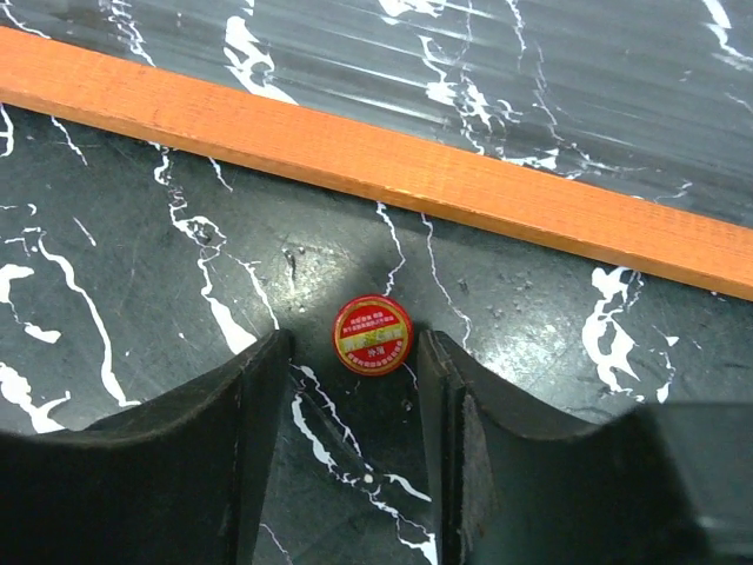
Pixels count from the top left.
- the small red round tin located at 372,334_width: 25 mm
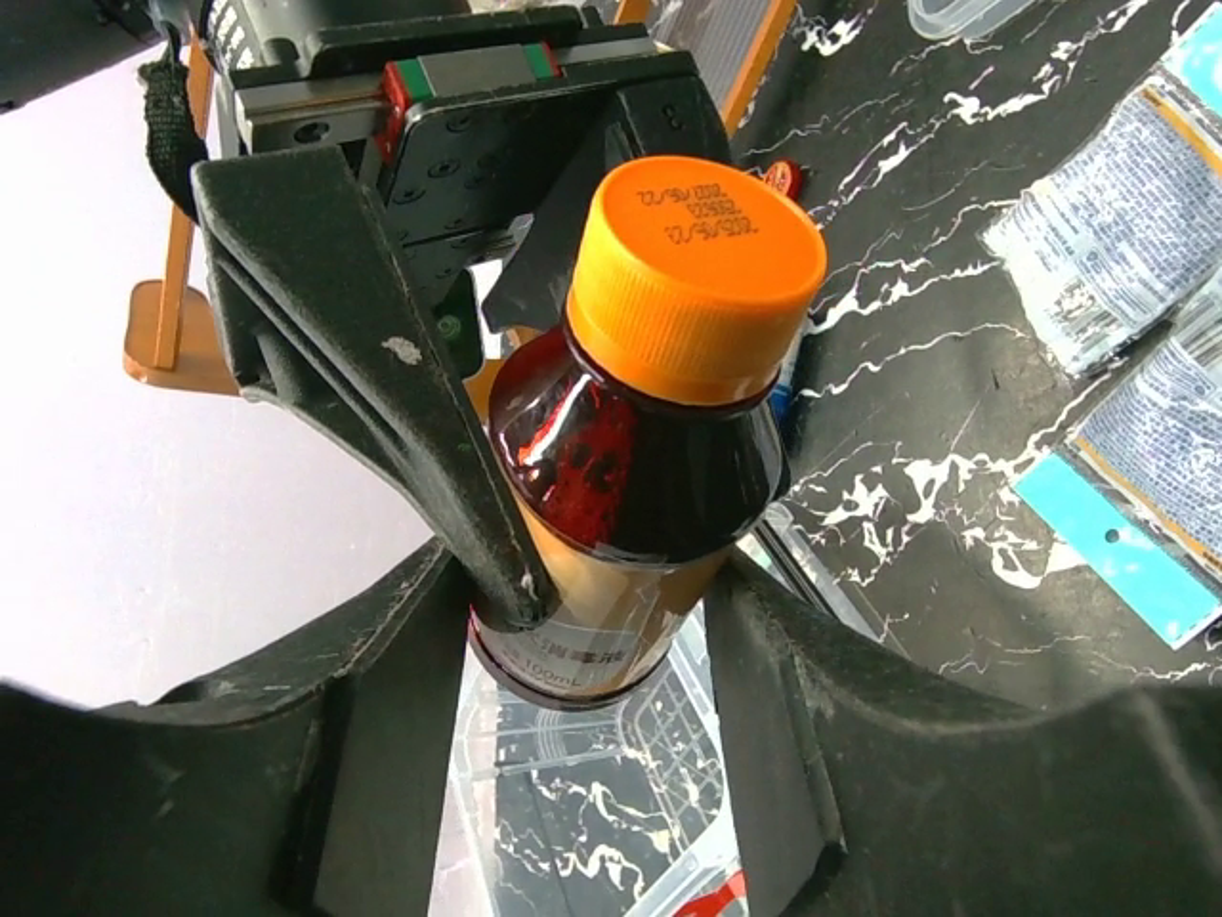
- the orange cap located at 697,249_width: 27 mm
